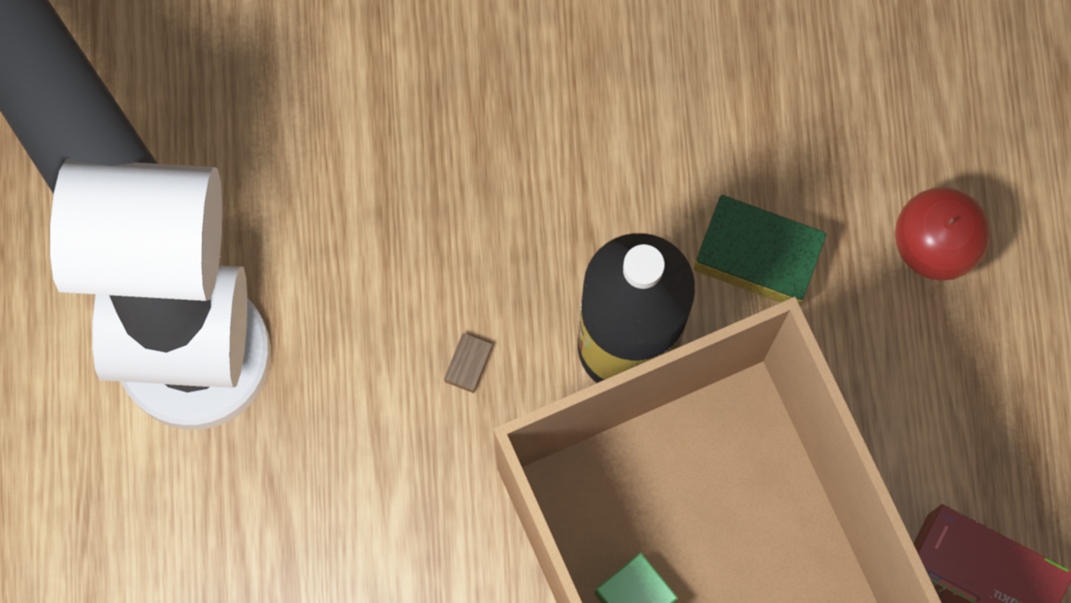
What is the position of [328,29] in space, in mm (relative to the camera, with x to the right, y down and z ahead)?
(-188, -247, 2113)

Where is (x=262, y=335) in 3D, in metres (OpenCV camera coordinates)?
(-0.237, 0.030, 2.018)

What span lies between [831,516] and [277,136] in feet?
1.959

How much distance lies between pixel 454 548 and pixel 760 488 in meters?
0.271

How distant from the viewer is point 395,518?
6.621 feet

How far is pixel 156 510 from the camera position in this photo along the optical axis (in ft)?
6.624

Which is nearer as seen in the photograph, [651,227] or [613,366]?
[613,366]

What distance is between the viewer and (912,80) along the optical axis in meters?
2.103

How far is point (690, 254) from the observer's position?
2069 mm

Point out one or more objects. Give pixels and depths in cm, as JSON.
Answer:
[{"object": "bottle", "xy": [633, 304], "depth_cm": 178.1}]

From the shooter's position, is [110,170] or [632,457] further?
[632,457]

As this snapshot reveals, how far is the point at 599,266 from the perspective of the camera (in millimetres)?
1808

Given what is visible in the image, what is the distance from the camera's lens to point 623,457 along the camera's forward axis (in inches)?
79.79

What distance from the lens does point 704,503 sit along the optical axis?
6.622 feet

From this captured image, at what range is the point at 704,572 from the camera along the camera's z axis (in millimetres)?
2006

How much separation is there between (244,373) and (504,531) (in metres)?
0.263

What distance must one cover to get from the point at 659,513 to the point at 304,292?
14.51 inches
